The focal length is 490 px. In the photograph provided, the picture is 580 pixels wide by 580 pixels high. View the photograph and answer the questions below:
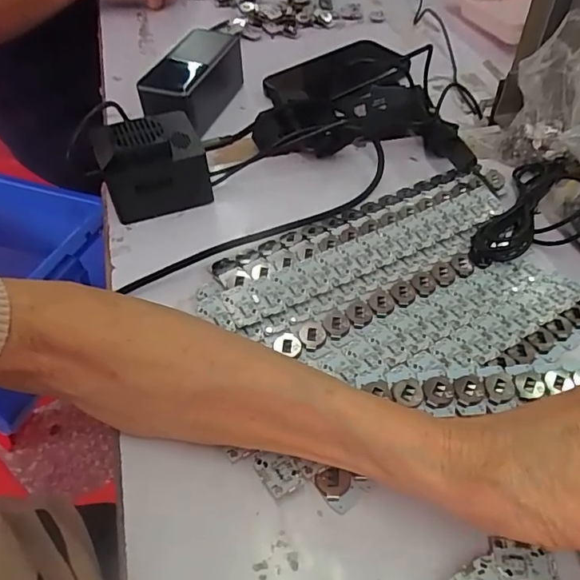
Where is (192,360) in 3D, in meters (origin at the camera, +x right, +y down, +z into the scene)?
(-0.045, 0.035, 0.233)

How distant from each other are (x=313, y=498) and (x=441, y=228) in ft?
0.741

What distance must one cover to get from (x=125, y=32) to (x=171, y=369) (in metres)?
0.627

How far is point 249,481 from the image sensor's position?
0.246 metres

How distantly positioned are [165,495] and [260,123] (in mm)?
338

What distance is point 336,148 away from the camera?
1.475ft

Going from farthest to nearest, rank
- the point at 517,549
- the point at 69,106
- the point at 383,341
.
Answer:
the point at 69,106
the point at 383,341
the point at 517,549

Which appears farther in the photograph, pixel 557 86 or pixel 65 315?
pixel 557 86

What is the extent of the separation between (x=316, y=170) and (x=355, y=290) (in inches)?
6.28

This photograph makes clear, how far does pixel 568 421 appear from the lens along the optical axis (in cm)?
17.6

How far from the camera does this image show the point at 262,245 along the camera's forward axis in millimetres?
363

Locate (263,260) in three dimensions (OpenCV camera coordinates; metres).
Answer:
(-0.017, -0.019, 0.348)

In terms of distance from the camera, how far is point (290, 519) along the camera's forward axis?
231 millimetres

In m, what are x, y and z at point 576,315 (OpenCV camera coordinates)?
(0.191, 0.019, 0.313)

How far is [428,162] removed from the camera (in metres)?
0.455

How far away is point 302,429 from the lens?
0.718 feet

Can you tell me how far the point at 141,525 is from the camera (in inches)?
9.19

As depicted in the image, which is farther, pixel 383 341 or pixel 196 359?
pixel 383 341

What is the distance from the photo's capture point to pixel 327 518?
231mm

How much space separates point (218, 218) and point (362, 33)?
38.2cm

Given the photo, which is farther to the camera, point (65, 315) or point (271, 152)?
point (271, 152)

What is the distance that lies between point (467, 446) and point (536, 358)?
0.129m

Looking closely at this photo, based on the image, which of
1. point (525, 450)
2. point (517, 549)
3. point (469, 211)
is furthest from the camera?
point (469, 211)
